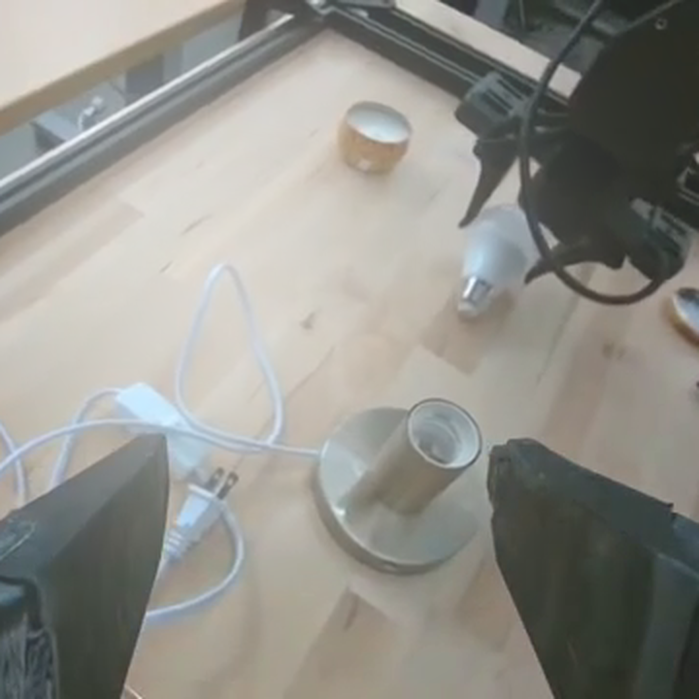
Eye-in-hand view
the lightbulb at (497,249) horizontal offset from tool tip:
0.155 m to the right
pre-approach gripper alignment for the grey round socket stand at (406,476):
0.057 m to the right and 0.113 m down
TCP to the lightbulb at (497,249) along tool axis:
0.371 m
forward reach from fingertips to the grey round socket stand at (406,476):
0.187 m
